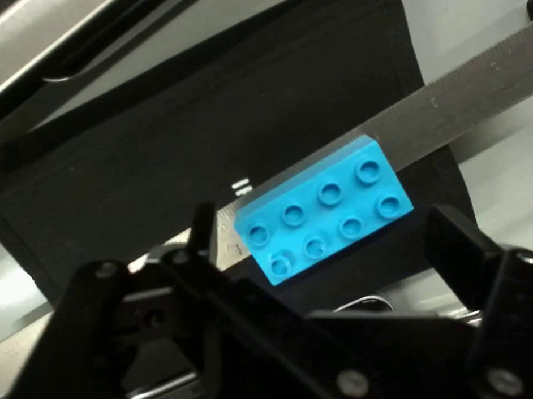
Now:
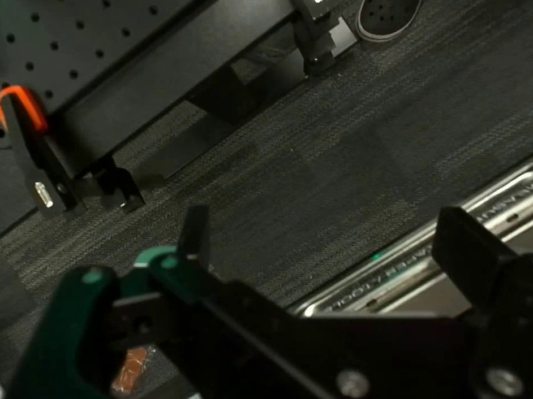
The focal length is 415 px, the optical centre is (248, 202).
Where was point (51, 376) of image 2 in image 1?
on the gripper
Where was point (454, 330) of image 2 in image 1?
on the gripper
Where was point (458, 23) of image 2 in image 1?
out of view
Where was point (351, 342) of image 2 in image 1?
on the gripper
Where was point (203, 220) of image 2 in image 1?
on the gripper
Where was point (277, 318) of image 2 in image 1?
on the gripper
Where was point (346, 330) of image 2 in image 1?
on the gripper
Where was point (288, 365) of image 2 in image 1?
on the gripper
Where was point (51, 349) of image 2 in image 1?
on the gripper
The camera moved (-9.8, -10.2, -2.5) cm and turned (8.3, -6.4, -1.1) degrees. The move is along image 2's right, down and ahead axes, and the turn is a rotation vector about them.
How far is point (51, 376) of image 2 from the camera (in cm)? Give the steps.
Same point in image 1: it moves with the camera, so can't triangulate
Depth by eye ≈ 7.6 cm
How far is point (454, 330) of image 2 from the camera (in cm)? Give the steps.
Same point in image 1: it moves with the camera, so can't triangulate
Depth by eye ≈ 9.1 cm
